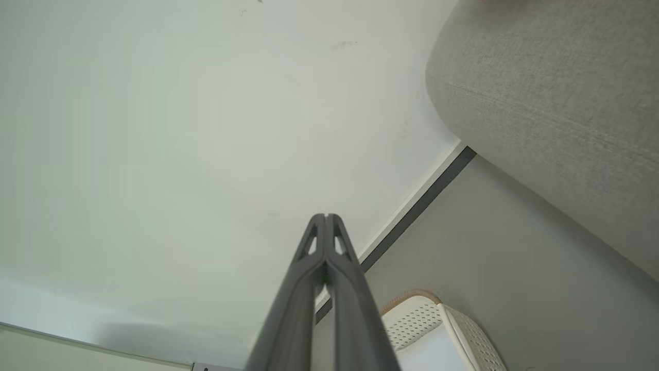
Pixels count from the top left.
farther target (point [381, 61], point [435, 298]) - Point [381, 61]
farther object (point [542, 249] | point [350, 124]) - Point [350, 124]
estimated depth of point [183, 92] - 49.2 cm
